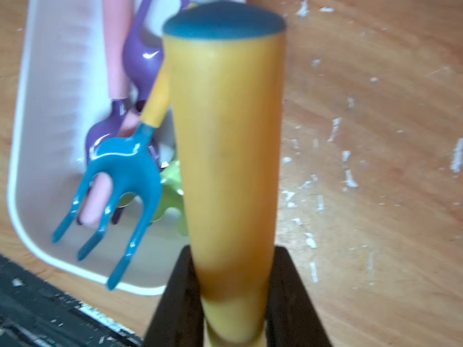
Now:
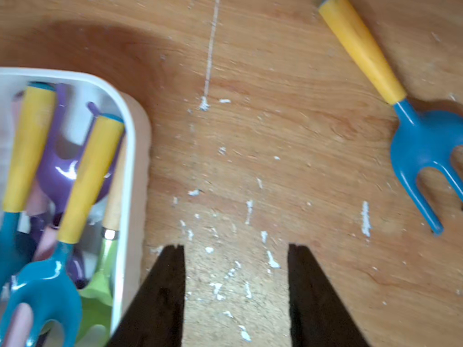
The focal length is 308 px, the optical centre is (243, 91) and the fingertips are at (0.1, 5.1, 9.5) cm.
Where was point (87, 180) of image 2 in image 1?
[175, 70]
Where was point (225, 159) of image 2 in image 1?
[317, 72]
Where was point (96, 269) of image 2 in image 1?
[172, 158]
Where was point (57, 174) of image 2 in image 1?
[141, 61]
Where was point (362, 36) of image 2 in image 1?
out of view
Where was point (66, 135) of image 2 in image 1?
[147, 24]
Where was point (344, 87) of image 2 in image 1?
out of view
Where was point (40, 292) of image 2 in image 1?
[119, 166]
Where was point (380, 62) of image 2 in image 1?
out of view
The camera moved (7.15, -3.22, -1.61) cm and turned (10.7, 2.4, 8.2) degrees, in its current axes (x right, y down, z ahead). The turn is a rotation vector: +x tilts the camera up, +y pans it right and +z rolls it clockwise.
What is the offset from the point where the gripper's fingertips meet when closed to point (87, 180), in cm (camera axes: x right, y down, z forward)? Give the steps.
Same point in image 1: (175, 70)
Lens distortion: small
Without the rotation = (175, 70) rotated by (-10.7, -2.4, -8.2) degrees = (163, 139)
Disparity in x = 163 - 87 = 76 px
Pixels from centre = 163 - 243 = -80 px
Depth = (focal length × move right - pixels from centre × move ahead) / disparity = (308 × 7.15 - (-80) × (-1.61)) / 76 = (2202.2 - 128.8) / 76 = 2073.4 / 76 = 27.3 cm
Right of the camera ≈ -13.9 cm
Down from the camera ≈ 7.3 cm
From the fingertips = (right, down, depth) - fingertips = (-13.9, 7.3, 27.3) - (0.1, 5.1, 9.5) = (-14.0, 2.2, 17.8) cm
Between the fingers? no
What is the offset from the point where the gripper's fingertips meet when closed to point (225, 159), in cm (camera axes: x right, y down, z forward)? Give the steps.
Same point in image 1: (317, 72)
Lens distortion: small
Without the rotation = (317, 72) rotated by (-10.7, -2.4, -8.2) degrees = (304, 120)
Disparity in x = 304 - 225 = 79 px
Pixels from centre = 304 - 243 = 61 px
Depth = (focal length × move right - pixels from centre × move ahead) / disparity = (308 × 7.15 - 61 × (-1.61)) / 79 = (2202.2 - (-98.21)) / 79 = 2300.41 / 79 = 29.1 cm
Right of the camera ≈ -1.7 cm
Down from the camera ≈ 6.0 cm
From the fingertips = (right, down, depth) - fingertips = (-1.7, 6.0, 29.1) - (0.1, 5.1, 9.5) = (-1.8, 0.9, 19.6) cm
Between the fingers? no
